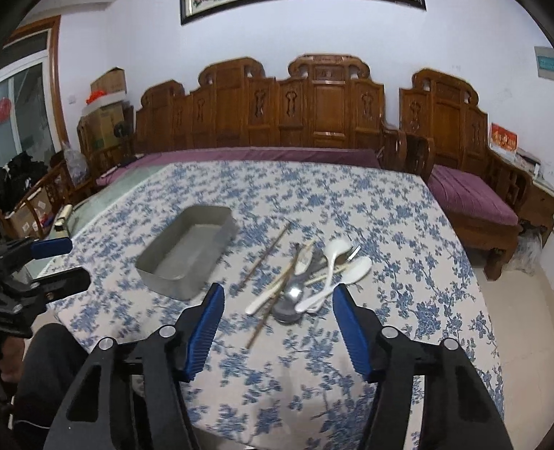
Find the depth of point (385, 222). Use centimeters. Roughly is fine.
About 47 cm.
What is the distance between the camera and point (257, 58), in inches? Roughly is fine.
Roughly 48 in.
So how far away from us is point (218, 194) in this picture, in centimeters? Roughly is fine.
Estimated at 63 cm.
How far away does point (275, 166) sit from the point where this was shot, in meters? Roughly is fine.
Roughly 0.78 m.
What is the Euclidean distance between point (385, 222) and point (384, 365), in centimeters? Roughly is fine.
They're about 47 cm apart.
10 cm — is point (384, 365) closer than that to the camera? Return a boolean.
True
